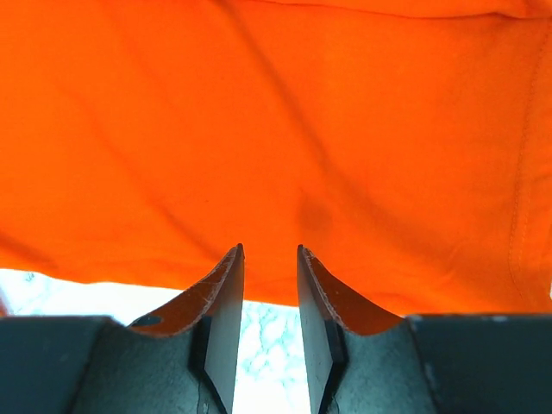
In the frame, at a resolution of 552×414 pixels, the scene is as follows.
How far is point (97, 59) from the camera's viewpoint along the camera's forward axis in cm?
21.6

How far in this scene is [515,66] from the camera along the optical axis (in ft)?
0.608

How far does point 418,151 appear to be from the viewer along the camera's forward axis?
0.648 feet

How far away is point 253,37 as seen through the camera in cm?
20.1

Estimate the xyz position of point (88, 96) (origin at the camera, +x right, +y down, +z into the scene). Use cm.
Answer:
(-12.2, -7.3, 21.9)

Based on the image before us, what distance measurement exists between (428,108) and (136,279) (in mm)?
215

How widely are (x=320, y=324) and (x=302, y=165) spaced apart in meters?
0.142

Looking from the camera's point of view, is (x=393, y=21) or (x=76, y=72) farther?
(x=76, y=72)

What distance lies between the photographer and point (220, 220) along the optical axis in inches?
8.53

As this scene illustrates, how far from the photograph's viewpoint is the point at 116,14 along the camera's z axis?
211mm

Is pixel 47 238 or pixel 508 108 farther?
pixel 47 238

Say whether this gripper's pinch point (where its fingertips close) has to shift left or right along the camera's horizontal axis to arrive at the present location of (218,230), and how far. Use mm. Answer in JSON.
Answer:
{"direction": "left", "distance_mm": 34}

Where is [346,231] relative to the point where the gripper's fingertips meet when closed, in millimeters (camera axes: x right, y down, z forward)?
(46, -6, 59)

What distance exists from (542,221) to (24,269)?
0.335 m

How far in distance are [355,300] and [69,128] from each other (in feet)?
0.731

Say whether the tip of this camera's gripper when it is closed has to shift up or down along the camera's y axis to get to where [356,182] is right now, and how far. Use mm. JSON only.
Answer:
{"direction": "up", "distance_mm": 36}

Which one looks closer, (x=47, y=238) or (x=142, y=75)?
(x=142, y=75)

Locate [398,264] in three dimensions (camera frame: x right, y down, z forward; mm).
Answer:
(75, 35, 205)

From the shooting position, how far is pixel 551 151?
18.8 centimetres

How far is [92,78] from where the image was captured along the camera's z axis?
0.218m

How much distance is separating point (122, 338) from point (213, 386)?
0.043 m

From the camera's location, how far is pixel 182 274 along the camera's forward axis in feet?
0.734

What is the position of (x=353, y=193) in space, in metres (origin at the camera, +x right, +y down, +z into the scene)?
(0.048, -0.009, 0.205)

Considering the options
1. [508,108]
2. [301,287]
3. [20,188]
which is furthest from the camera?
[20,188]

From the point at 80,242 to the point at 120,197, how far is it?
0.045 meters

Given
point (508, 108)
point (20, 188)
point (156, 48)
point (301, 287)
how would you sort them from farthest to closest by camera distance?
1. point (20, 188)
2. point (156, 48)
3. point (508, 108)
4. point (301, 287)

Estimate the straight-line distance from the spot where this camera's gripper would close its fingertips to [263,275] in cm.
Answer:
7.2
